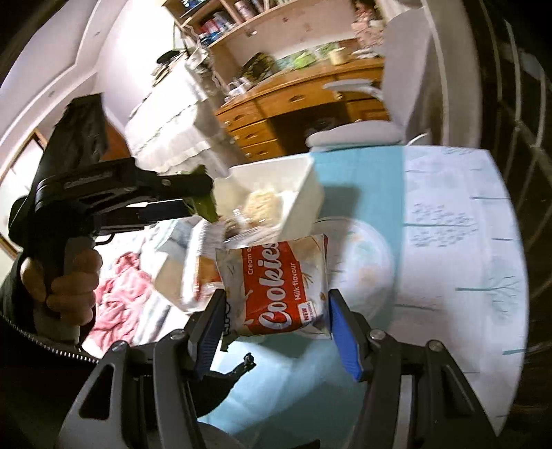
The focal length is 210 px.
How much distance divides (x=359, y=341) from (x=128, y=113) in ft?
8.530

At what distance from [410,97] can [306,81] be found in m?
0.634

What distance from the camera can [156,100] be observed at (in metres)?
1.235

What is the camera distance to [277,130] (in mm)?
1216

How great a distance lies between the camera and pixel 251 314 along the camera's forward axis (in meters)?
0.104

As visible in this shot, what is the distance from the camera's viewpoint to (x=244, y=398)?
245mm

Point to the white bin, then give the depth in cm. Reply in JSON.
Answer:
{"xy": [297, 193], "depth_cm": 28.7}

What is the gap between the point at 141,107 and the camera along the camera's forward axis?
131.9cm

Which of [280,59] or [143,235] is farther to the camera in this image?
[280,59]

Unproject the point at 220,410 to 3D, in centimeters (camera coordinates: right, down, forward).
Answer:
(-9.0, 27.4, 24.4)

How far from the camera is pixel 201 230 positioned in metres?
0.319

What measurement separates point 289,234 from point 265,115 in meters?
1.087

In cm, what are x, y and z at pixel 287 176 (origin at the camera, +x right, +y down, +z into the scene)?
(2.2, -12.5, 42.1)

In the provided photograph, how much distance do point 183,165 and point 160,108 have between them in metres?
0.560

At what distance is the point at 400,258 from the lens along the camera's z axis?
0.867ft

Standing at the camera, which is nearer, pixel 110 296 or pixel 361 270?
pixel 361 270

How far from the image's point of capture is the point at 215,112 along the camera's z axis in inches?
46.89

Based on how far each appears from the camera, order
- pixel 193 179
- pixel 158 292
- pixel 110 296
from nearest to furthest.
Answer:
pixel 193 179, pixel 158 292, pixel 110 296

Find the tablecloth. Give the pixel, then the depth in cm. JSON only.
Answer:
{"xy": [449, 276], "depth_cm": 21.2}
